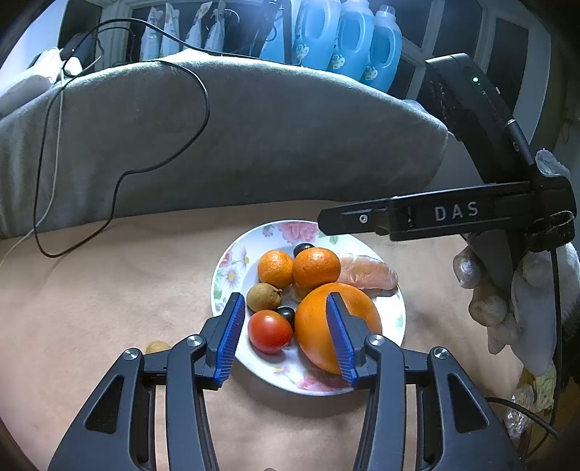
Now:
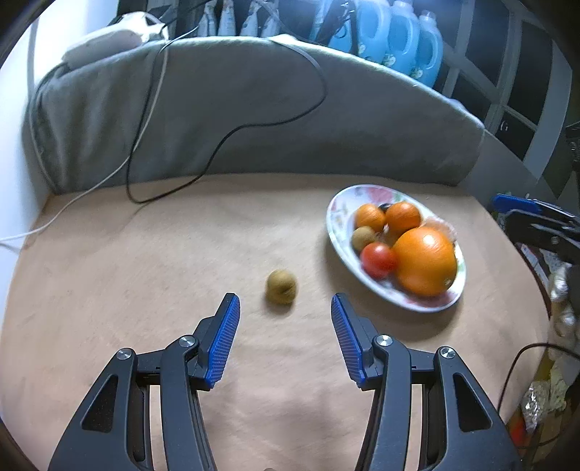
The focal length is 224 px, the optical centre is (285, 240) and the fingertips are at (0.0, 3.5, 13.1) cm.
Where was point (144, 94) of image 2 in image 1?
[51, 142]
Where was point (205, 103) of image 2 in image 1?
[101, 144]
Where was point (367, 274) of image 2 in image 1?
[255, 347]
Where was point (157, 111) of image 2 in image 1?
[62, 157]
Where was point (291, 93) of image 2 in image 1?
[185, 119]
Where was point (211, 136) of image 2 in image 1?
[113, 178]
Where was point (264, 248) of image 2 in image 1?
[154, 310]
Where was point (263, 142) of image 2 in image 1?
[165, 179]
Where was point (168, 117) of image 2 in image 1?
[73, 162]
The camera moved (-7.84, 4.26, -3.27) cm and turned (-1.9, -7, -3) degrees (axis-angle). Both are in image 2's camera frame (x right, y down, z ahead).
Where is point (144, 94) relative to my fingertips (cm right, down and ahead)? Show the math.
Match in image 1: (51, 142)
Lens distortion: too large to triangulate
Estimated depth: about 17.9 cm
Right of the camera: about -16.5 cm
Down from the camera: about -17.1 cm
From the fingertips = (right, down, depth) - fingertips = (-16.5, -17.1, 17.9) - (0.0, 3.5, 13.1) = (-16.5, -20.6, 4.8) cm
Would the fingertips close on that exact spot? no
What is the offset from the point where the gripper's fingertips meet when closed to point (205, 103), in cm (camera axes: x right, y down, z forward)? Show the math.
Match in image 1: (101, 144)
Lens distortion: too large to triangulate
Estimated depth: about 21.5 cm
Right of the camera: about -9.5 cm
Down from the camera: about -16.2 cm
From the fingertips = (right, down, depth) - fingertips = (-9.5, -16.2, 21.5) - (0.0, 3.5, 13.1) = (-9.5, -19.7, 8.4) cm
Would the fingertips close on that exact spot? no
